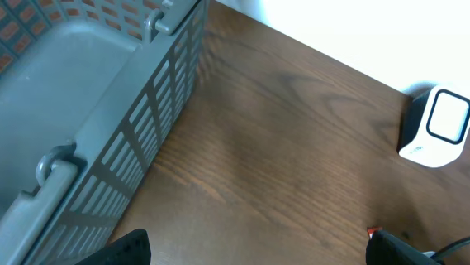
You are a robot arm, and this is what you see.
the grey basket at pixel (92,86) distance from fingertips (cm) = 42.4
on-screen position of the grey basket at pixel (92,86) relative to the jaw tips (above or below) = above
